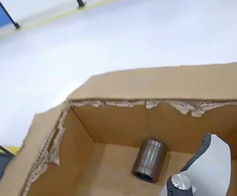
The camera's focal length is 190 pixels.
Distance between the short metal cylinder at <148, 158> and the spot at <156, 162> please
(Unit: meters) 0.016 meters
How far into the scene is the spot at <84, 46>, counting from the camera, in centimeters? 222.8 centimeters
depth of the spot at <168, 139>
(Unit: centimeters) 36.7 centimeters
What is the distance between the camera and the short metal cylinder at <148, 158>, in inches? 14.1 inches
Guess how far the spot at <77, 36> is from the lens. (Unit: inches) 96.4 inches
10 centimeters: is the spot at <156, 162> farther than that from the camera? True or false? True
